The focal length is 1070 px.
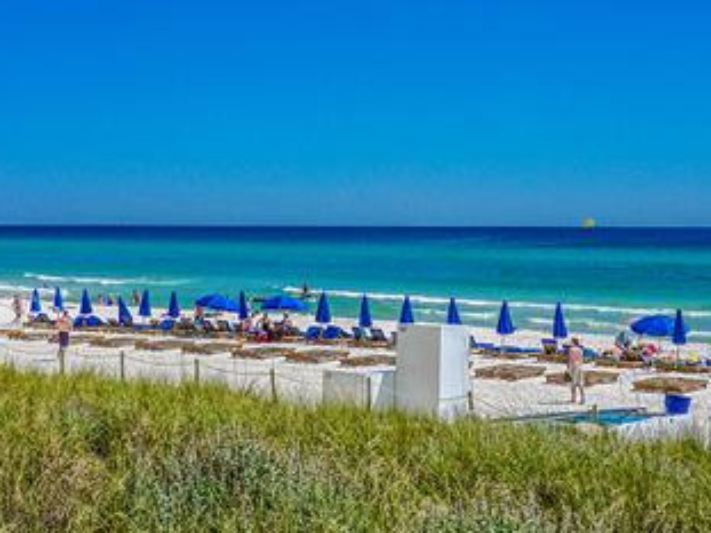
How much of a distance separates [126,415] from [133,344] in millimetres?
19985

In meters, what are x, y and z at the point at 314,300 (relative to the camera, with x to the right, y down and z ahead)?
(-1.90, 1.58, 47.68)

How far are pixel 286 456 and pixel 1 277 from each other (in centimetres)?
6554

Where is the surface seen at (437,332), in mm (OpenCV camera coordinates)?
(827, 695, 11051)

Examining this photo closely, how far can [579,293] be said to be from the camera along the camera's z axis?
5648 centimetres

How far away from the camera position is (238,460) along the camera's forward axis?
649 centimetres

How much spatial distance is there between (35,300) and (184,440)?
106ft

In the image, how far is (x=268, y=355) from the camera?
82.0ft

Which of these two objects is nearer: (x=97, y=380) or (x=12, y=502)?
(x=12, y=502)

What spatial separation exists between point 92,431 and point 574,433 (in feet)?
11.9

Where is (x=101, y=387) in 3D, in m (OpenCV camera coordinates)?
(-2.24, 1.07, 9.25)

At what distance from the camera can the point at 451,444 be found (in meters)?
7.24

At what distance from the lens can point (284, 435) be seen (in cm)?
755

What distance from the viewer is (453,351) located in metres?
11.1

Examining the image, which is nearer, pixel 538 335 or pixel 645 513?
pixel 645 513

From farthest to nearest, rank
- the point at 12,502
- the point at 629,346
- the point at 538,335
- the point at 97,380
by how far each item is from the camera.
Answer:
the point at 538,335, the point at 629,346, the point at 97,380, the point at 12,502

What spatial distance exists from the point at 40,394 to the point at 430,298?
1870 inches

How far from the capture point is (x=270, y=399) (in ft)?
31.7

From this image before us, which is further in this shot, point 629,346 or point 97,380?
point 629,346

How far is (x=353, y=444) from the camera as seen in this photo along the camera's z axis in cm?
726

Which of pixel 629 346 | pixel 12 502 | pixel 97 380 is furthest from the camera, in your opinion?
pixel 629 346

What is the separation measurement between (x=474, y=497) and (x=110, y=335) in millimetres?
25030

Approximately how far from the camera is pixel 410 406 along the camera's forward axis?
11.0 meters
